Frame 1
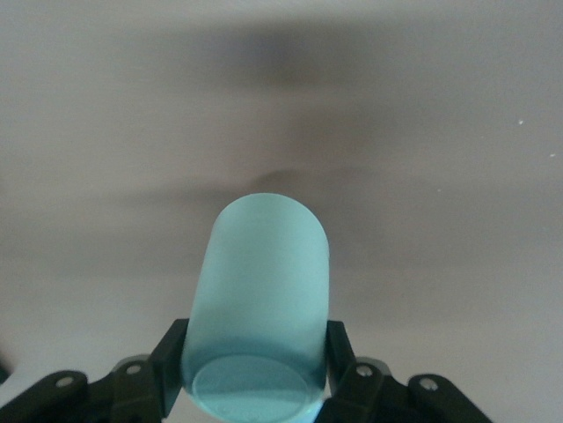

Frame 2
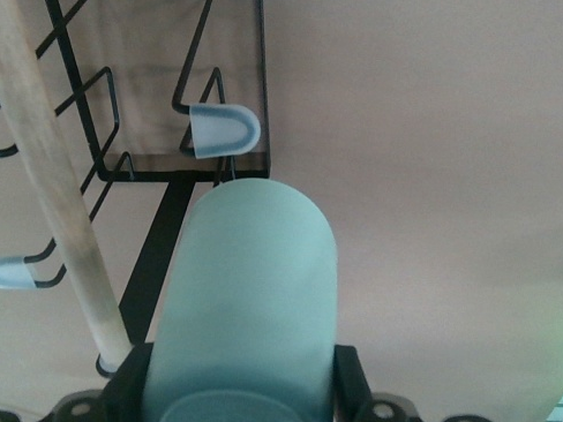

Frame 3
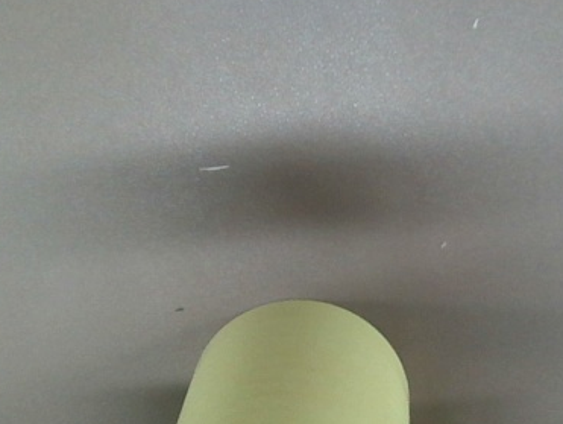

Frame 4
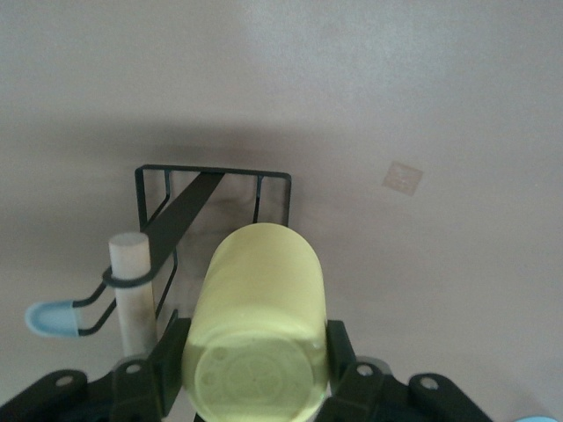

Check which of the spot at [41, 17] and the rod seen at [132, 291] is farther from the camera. spot at [41, 17]
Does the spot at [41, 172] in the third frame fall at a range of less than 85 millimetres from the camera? nope
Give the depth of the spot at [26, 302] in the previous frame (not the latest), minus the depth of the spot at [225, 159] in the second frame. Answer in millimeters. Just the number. -130
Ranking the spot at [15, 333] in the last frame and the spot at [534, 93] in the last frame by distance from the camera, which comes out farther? spot at [15, 333] in the last frame
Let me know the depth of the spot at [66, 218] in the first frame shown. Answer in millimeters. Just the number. 250
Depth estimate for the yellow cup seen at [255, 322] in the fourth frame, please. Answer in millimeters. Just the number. 126
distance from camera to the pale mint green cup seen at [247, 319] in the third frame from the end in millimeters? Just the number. 128
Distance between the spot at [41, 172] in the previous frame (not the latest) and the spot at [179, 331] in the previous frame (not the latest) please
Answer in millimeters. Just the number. 68
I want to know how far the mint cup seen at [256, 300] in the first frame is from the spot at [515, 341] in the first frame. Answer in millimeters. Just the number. 284
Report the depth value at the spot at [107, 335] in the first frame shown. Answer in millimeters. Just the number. 320
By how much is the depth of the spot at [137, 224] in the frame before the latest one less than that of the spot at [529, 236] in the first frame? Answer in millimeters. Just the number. 36
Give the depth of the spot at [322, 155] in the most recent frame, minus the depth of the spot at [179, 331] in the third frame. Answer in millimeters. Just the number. 84
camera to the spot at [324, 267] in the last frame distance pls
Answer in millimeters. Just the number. 324
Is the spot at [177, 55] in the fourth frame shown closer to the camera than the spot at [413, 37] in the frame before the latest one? nope
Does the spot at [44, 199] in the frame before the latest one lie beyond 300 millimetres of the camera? nope
